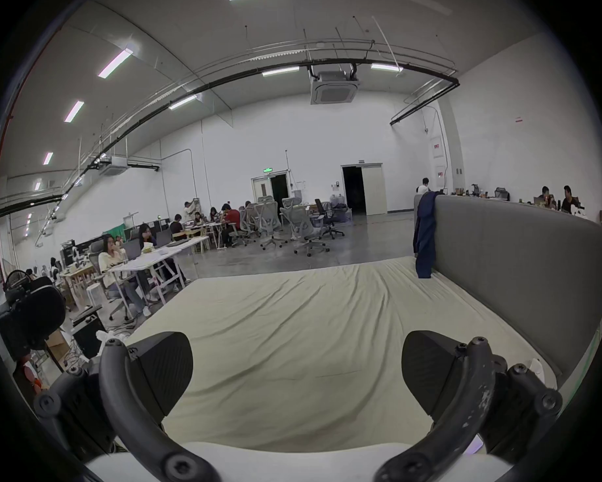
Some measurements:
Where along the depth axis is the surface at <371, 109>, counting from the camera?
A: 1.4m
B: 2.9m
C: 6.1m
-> C
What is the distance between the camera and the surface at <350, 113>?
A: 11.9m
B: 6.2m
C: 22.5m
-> B
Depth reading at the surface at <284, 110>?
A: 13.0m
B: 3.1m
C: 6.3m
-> C
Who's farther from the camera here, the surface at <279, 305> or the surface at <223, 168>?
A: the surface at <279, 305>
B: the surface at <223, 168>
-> B
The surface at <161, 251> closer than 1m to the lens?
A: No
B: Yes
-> A
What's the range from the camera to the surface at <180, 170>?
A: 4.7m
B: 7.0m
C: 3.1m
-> B
